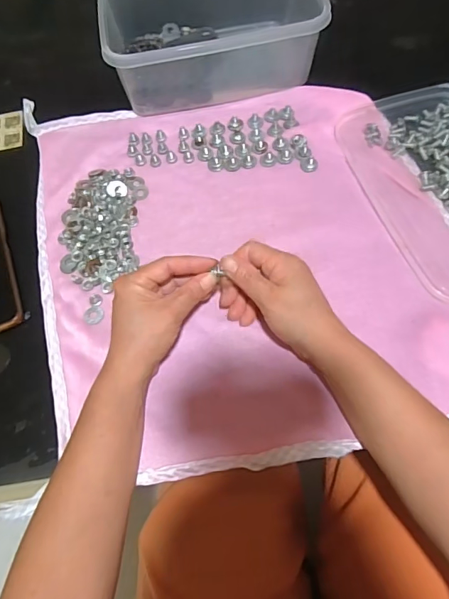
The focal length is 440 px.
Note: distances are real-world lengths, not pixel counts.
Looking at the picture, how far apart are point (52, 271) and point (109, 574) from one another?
26.4cm

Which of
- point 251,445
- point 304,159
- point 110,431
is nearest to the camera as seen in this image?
point 110,431

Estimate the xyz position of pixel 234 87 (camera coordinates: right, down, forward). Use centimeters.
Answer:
(1.1, -25.4, 50.6)

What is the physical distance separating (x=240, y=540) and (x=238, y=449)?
9.0 cm

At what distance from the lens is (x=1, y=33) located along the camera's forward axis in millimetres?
578

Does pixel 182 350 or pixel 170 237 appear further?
pixel 170 237

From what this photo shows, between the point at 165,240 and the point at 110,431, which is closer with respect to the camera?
the point at 110,431

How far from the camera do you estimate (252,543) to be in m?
0.40

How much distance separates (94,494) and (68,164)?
0.34 metres

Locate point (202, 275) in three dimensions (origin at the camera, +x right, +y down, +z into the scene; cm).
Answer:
(-1.9, -2.1, 37.2)

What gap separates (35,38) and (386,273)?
22.32 inches

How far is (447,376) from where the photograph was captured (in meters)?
0.37

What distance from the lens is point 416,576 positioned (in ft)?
1.23

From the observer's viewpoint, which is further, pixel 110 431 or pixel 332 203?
pixel 332 203

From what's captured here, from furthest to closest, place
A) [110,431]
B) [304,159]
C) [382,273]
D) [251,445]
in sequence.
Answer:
[304,159] > [382,273] > [251,445] > [110,431]

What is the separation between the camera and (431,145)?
0.46 metres

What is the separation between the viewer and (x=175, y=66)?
0.52 m

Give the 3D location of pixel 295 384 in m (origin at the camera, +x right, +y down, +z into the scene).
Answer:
(0.059, 0.070, 0.376)

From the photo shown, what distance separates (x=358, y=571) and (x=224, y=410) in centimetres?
18.2

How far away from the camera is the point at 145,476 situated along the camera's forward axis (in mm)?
360

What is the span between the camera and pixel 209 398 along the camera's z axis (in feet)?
1.24

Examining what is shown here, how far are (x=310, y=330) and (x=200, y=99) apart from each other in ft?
1.05

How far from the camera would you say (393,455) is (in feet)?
1.07
